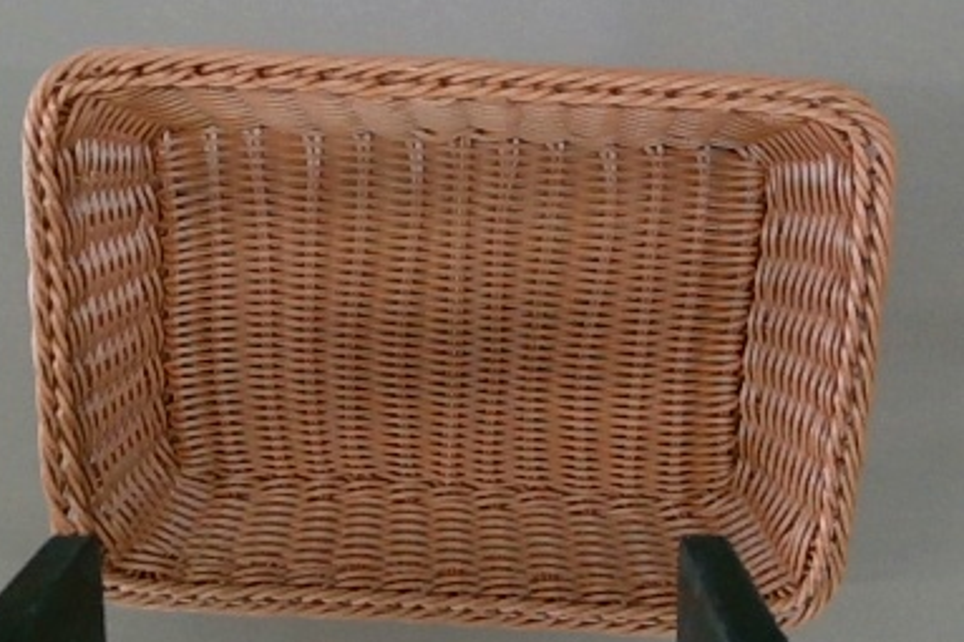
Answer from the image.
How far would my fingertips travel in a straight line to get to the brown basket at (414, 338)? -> I estimate 295 mm.
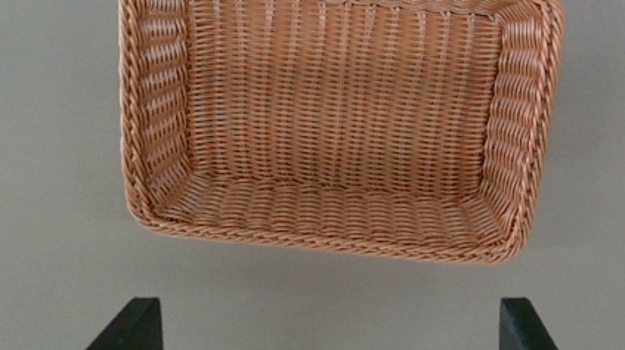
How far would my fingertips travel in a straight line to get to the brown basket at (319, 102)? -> I estimate 359 mm.
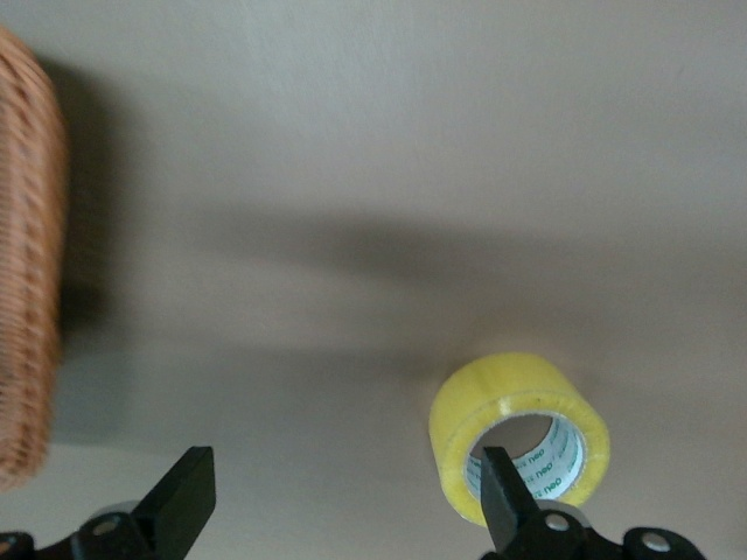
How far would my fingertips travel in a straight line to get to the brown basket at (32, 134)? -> I estimate 189 mm.
